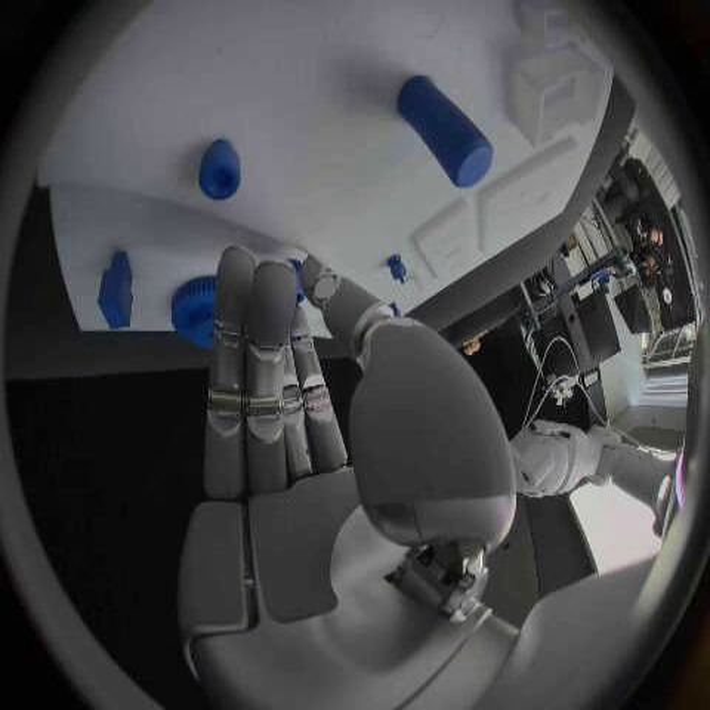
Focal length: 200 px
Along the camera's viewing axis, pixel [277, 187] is 8 cm out.
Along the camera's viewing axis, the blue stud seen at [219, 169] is 4 cm out.
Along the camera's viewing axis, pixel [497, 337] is 236 cm out.
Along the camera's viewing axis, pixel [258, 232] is 10 cm out.
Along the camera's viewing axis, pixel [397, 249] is 16 cm out.
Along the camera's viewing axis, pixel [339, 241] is 13 cm out.
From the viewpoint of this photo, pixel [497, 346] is 236 cm away.
